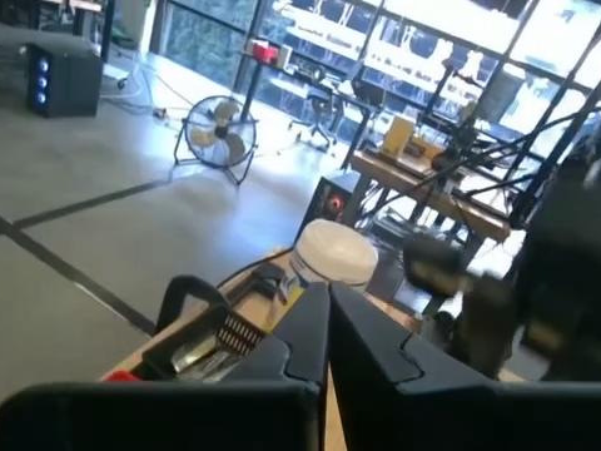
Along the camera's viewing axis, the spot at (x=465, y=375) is 6.0 cm out.
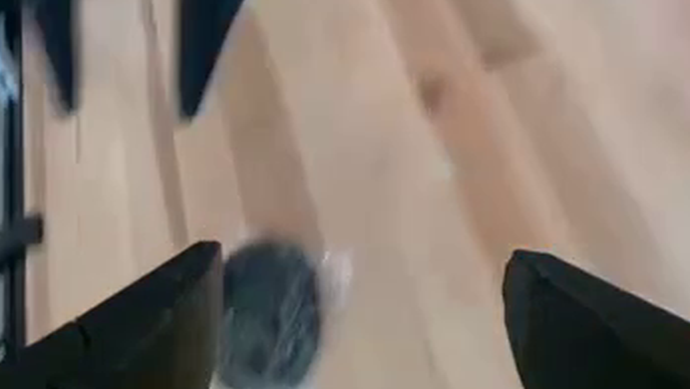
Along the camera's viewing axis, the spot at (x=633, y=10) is 38.8 cm out.
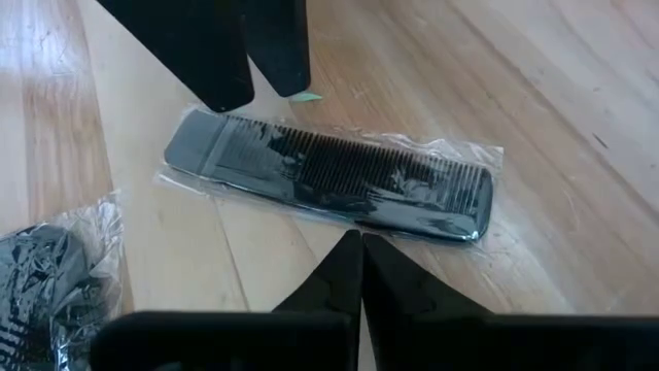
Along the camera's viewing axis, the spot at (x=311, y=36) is 14.4 cm out.
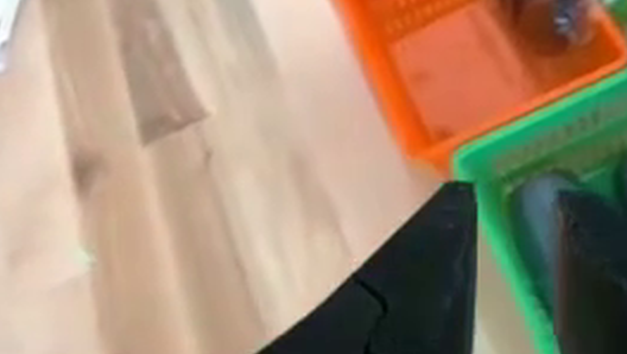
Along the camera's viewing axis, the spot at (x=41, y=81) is 50.8 cm out.
